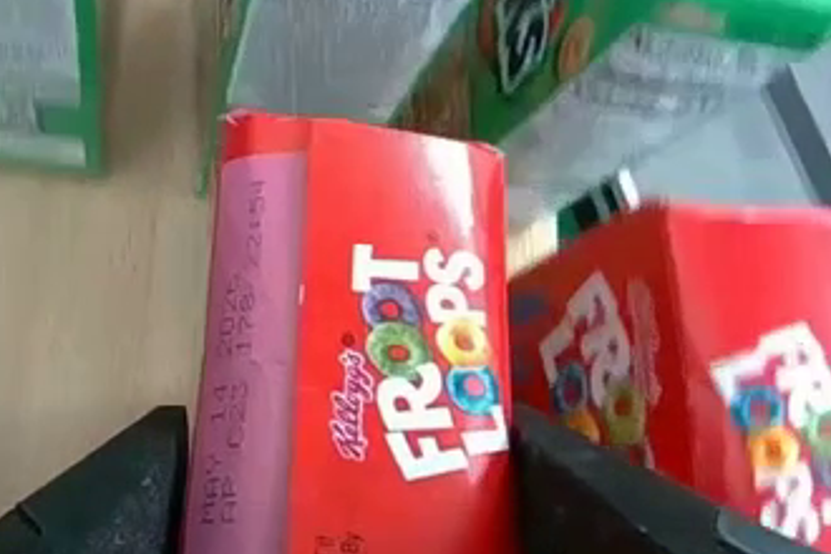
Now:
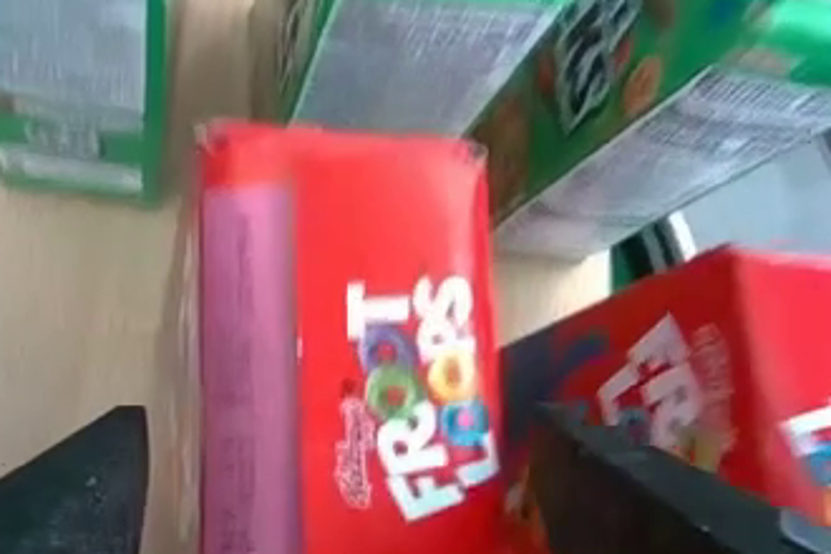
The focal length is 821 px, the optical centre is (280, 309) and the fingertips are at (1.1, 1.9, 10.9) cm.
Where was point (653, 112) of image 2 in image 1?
[587, 70]
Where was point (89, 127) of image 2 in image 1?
[25, 96]
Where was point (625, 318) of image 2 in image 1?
[561, 275]
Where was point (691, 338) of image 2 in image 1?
[621, 293]
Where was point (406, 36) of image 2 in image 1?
out of view
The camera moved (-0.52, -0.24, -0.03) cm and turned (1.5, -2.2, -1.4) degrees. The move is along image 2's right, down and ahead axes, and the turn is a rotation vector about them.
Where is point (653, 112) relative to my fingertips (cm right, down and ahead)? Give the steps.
Same point in image 1: (587, 70)
Lens distortion: small
Without the rotation = (587, 70) rotated by (-1.5, 2.2, 1.4) degrees = (627, 98)
Parallax in x = 627 - 653 = -26 px
Pixels from centre = 627 - 280 = 347 px
Depth = (focal length * move right - pixels from centre * move ahead) / parallax = (821 * (-0.52) - 347 * (-0.03)) / (-26) = (-426.92 - (-10.41)) / (-26) = -416.51 / (-26) = 16.0 cm
Right of the camera = (x - centre x) * depth / focal length = (653 - 280) * 16.0 / 821 = 7.3 cm
Down from the camera = (y - centre y) * depth / focal length = (112 - 309) * 16.0 / 821 = -3.8 cm
Offset = (right, down, depth) - fingertips = (7.3, -3.8, 16.0) - (1.1, 1.9, 10.9) = (6.2, -5.7, 5.1) cm
Is that point where the fingertips would close? no
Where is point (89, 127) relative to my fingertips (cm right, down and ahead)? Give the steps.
Same point in image 1: (25, 96)
Lens distortion: small
Without the rotation = (25, 96) rotated by (-1.5, 2.2, 1.4) degrees = (66, 115)
Parallax in x = 66 - 89 = -23 px
Pixels from centre = 66 - 280 = -214 px
Depth = (focal length * move right - pixels from centre * move ahead) / parallax = (821 * (-0.52) - (-214) * (-0.03)) / (-23) = (-426.92 - 6.42) / (-23) = -433.34 / (-23) = 18.8 cm
Right of the camera = (x - centre x) * depth / focal length = (89 - 280) * 18.8 / 821 = -4.4 cm
Down from the camera = (y - centre y) * depth / focal length = (127 - 309) * 18.8 / 821 = -4.2 cm
Offset = (right, down, depth) - fingertips = (-4.4, -4.2, 18.8) - (1.1, 1.9, 10.9) = (-5.5, -6.1, 7.9) cm
Is that point where the fingertips would close? no
